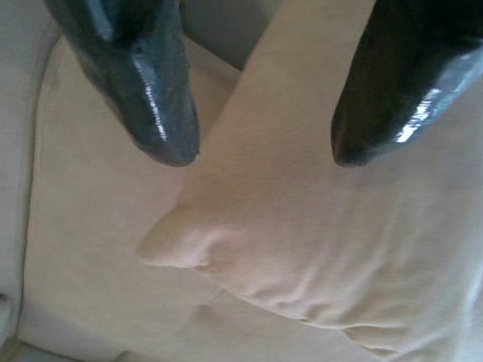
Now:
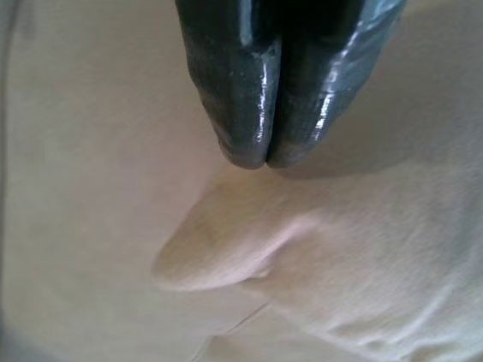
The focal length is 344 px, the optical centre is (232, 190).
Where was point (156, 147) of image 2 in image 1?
[148, 167]
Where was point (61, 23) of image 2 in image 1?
[78, 81]
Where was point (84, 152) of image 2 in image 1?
[95, 168]
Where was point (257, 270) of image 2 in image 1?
[200, 260]
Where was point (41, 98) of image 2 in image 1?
[63, 129]
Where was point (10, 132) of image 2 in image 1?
[38, 150]
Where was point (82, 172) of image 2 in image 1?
[94, 181]
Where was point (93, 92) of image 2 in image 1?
[102, 128]
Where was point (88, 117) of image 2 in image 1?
[98, 144]
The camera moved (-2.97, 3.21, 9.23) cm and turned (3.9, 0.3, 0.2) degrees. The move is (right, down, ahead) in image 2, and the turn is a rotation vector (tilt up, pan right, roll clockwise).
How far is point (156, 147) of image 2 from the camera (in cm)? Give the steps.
Same point in image 1: (148, 167)
Lens distortion: small
Corrected for the turn = (148, 167) rotated by (-3.9, -0.3, -0.2) degrees = (146, 191)
Parallax in y = 191 - 147 = 44 px
Pixels from centre = 191 - 190 = 1 px
Depth = (focal length * move down - pixels from centre * move ahead) / parallax = (344 * 3.21 - 1 * 9.23) / 44 = (1104.24 - 9.23) / 44 = 1095.01 / 44 = 24.9 cm
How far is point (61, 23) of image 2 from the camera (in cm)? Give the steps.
Same point in image 1: (78, 81)
Lens distortion: small
Corrected for the turn = (78, 81) rotated by (-3.9, -0.3, -0.2) degrees = (78, 107)
Parallax in y = 107 - 23 = 84 px
Pixels from centre = 107 - 190 = -83 px
Depth = (focal length * move down - pixels from centre * move ahead) / parallax = (344 * 3.21 - (-83) * 9.23) / 84 = (1104.24 - (-766.09)) / 84 = 1870.33 / 84 = 22.3 cm
